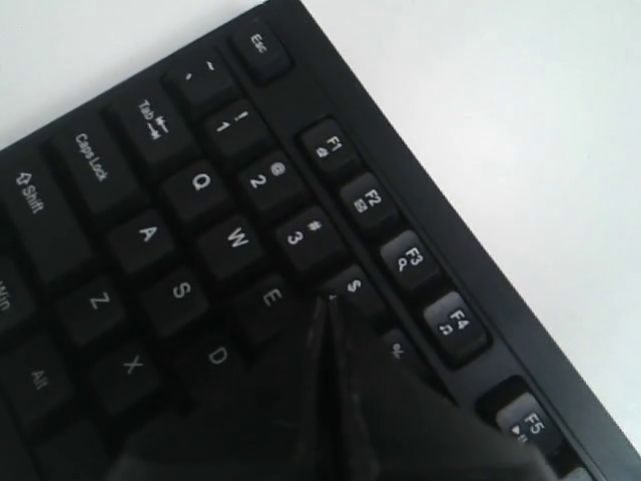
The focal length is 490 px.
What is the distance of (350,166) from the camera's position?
0.450 feet

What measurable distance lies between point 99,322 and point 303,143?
71mm

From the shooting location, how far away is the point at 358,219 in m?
0.132

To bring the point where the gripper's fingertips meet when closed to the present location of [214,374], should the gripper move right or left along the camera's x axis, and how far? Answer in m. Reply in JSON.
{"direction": "left", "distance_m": 0.028}

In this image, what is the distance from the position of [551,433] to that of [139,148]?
129 mm

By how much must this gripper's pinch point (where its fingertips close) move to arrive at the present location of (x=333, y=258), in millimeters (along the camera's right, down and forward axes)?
(2, -24, 11)

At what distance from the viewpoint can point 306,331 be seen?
9.6cm

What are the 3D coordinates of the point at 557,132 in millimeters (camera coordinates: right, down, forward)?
(77, -29, 162)

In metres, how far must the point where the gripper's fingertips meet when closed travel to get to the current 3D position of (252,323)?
0.021

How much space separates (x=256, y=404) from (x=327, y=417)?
1.73 inches

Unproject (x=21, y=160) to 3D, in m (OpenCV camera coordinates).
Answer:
(-0.084, -0.017, 0.140)

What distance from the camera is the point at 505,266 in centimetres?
15.1

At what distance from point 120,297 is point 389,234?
0.238 feet

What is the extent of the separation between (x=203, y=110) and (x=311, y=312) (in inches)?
2.79

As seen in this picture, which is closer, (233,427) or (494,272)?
(233,427)

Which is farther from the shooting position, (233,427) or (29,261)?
(29,261)

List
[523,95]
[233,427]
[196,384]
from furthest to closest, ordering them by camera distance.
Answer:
[523,95] → [196,384] → [233,427]

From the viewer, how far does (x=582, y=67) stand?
16.9cm

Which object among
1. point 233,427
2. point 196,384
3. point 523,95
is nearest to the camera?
point 233,427

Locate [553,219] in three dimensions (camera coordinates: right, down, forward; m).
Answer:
(0.073, 0.000, 0.155)

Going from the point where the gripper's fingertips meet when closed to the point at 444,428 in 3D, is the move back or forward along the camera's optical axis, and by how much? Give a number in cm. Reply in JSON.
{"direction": "back", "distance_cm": 5.7}

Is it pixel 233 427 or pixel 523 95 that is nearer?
pixel 233 427

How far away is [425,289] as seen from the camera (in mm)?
128

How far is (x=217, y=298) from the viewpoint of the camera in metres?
0.129

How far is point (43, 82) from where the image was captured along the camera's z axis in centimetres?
16.5

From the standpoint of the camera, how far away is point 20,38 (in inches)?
6.65
